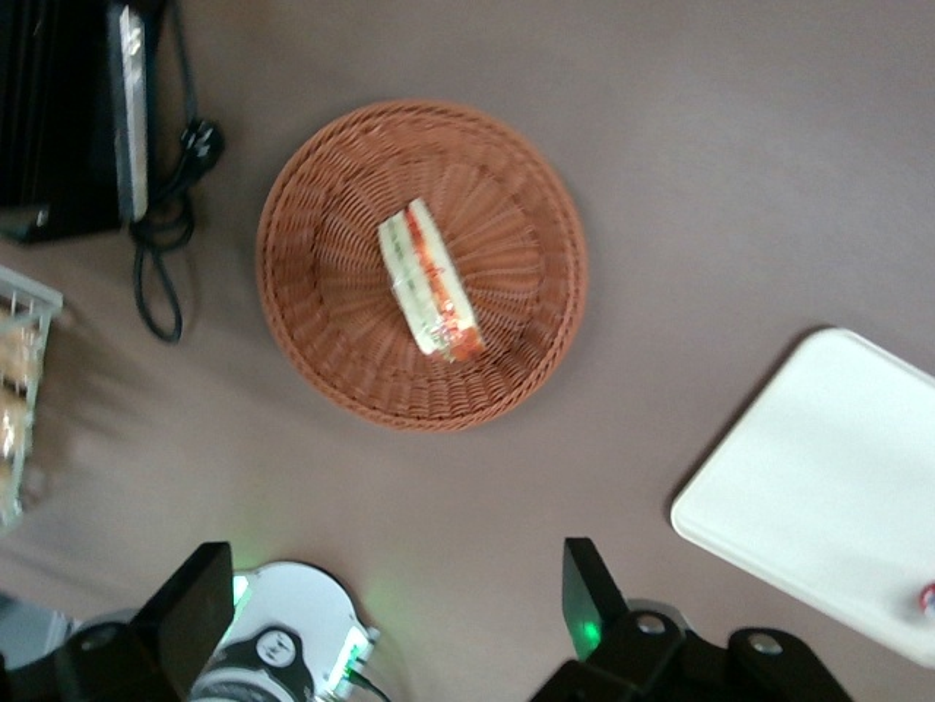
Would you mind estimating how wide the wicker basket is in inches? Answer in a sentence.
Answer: I'd put it at 11.4in.
